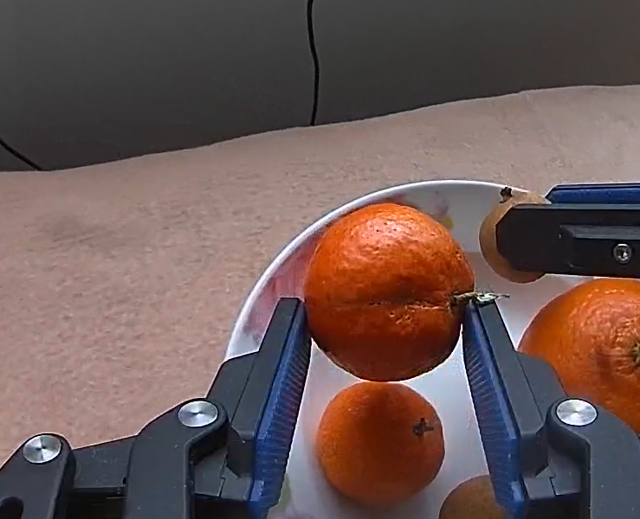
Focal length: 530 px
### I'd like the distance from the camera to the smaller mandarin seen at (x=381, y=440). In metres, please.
0.14 metres, roughly.

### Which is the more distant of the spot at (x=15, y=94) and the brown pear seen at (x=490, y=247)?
Farther: the spot at (x=15, y=94)

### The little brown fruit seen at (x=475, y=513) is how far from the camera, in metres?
0.14 metres from the camera.

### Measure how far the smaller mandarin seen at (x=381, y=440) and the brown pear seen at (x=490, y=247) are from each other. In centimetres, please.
roughly 6 centimetres

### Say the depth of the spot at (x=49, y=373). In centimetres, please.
Estimated at 17 centimetres.

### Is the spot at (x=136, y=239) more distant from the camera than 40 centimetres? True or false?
False.

